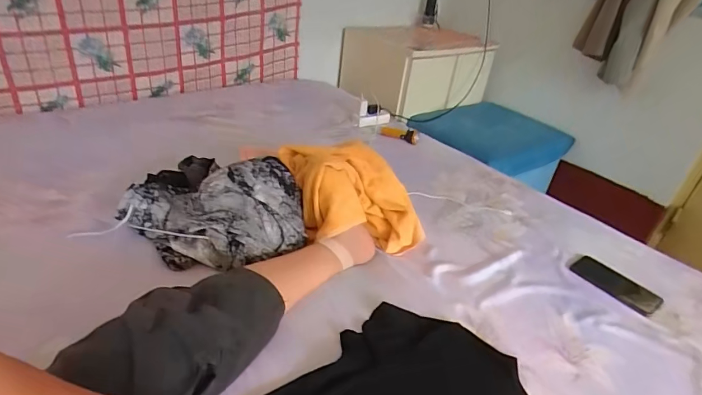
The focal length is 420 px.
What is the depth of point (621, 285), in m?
0.798
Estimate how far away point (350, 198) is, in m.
0.772
